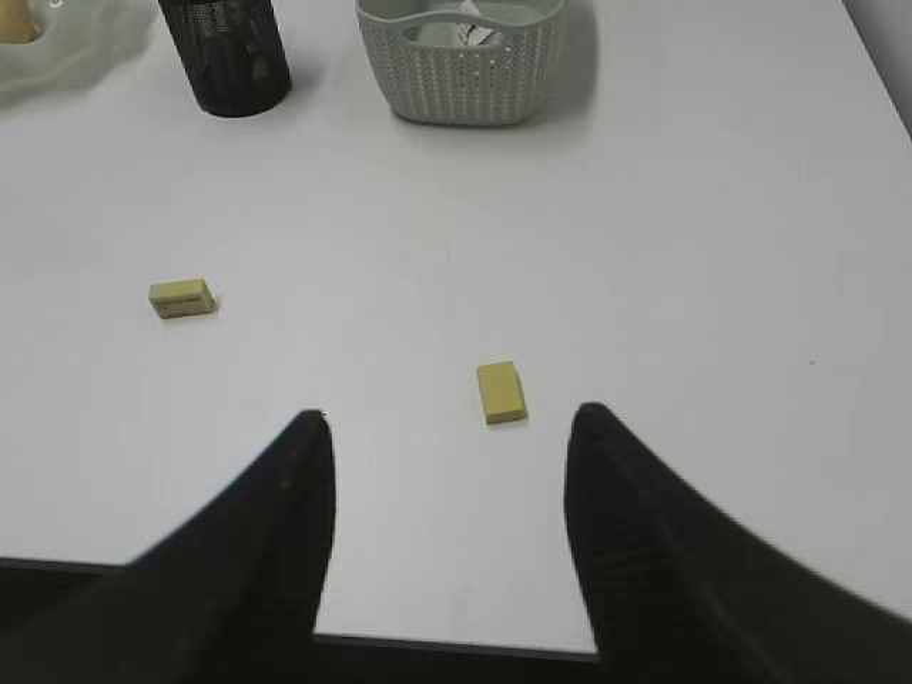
Q: Compare the depth of the yellow eraser at (499, 378) and the pen holder at (225, 39); which is closer to the camera?
A: The yellow eraser is closer.
